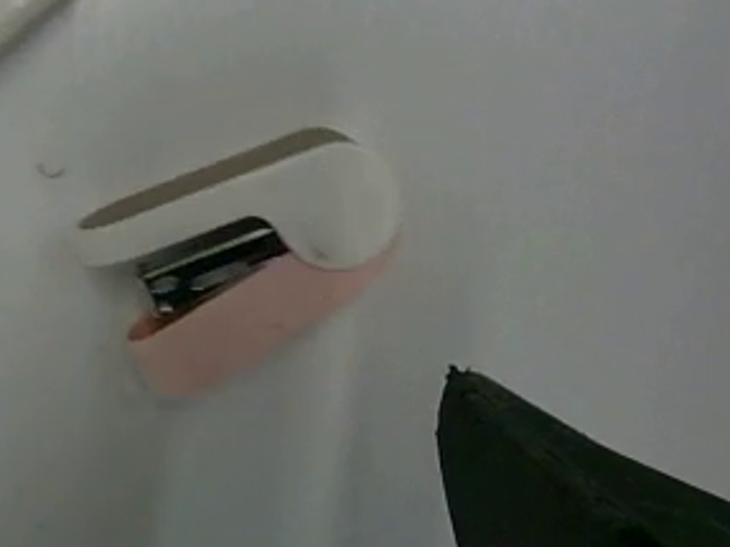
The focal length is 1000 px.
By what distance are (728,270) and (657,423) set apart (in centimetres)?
4.0

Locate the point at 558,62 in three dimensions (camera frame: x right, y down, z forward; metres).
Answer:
(0.042, -0.047, 0.231)

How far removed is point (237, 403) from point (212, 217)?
0.055 metres

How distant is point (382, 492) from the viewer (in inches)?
9.62

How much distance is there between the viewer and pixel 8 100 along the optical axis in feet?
0.672

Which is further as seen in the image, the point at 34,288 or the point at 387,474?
the point at 387,474

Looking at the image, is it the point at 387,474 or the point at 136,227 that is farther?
the point at 387,474

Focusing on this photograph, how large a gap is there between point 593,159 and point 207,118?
0.292ft

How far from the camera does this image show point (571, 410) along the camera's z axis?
25.1 cm

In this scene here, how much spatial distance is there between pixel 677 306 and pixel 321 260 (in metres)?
0.096

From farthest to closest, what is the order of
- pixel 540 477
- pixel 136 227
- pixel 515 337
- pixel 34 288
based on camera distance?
1. pixel 515 337
2. pixel 34 288
3. pixel 136 227
4. pixel 540 477

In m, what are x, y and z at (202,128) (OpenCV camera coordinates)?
(-0.036, -0.032, 0.216)

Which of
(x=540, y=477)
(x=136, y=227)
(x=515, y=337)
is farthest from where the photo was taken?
(x=515, y=337)

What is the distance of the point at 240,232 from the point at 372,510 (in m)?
0.083

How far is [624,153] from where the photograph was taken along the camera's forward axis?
23.9cm

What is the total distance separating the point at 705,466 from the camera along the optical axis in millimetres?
262

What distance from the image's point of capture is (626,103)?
237mm

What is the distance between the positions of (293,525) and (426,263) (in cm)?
7.1

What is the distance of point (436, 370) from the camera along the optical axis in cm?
24.1

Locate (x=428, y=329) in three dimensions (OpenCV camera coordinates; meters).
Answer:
(0.014, 0.013, 0.238)

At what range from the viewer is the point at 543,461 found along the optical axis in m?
0.110

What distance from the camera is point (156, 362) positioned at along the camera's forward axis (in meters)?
0.205

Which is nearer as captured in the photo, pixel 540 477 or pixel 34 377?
pixel 540 477
